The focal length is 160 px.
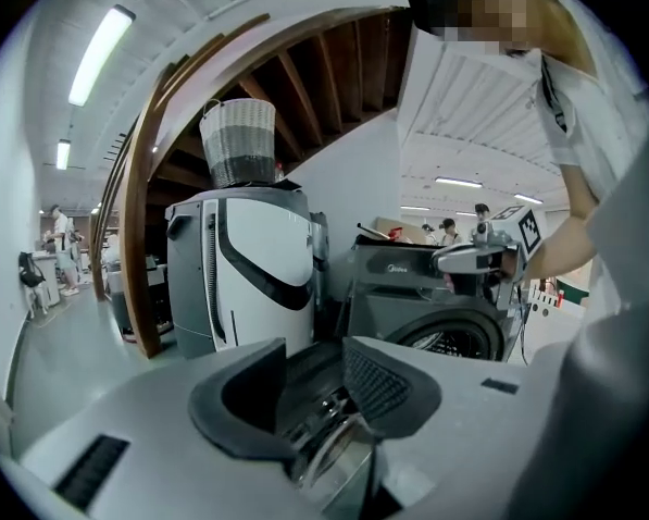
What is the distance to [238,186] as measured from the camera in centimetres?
62.5

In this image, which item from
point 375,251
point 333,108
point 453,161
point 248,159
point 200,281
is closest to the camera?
point 375,251

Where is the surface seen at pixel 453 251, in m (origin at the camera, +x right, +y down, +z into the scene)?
(0.186, -0.012, 0.204)

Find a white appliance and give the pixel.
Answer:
[245, 268]

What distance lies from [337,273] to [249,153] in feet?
4.601

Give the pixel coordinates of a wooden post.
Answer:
[137, 235]

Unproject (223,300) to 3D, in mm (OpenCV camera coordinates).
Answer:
(-381, 156, 547)

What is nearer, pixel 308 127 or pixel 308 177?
pixel 308 127

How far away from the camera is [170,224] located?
1.694 ft

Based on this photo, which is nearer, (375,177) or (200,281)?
(200,281)

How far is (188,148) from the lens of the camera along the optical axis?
758 millimetres

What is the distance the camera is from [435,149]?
2.226 m

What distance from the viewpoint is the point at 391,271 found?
395mm

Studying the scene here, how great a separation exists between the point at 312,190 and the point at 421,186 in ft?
11.114

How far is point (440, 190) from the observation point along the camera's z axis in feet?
11.743

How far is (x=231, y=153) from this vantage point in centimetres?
59.9

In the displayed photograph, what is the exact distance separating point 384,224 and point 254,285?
1542mm

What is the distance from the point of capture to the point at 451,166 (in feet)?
9.349

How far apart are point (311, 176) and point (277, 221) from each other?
4.784 ft

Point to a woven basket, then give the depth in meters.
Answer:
(238, 141), 0.588 meters
